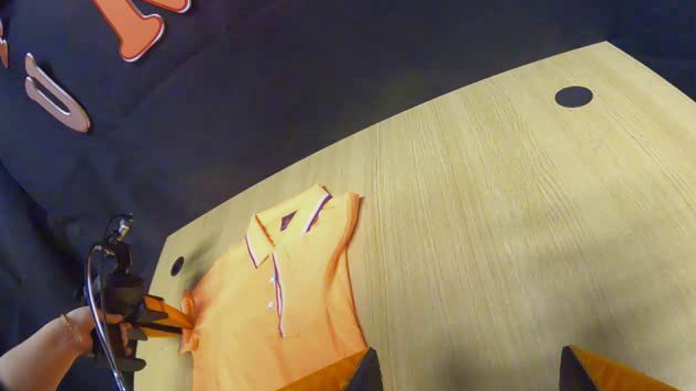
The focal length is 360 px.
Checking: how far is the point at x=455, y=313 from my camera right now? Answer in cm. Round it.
29 centimeters.
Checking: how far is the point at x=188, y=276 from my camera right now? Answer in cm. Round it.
67 centimeters.
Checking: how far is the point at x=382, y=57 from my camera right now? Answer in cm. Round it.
51 centimeters.
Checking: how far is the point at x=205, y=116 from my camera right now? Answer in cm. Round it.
61 centimeters.
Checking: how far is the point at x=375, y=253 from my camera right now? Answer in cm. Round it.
41 centimeters.
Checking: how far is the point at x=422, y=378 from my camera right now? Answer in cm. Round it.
26 centimeters.
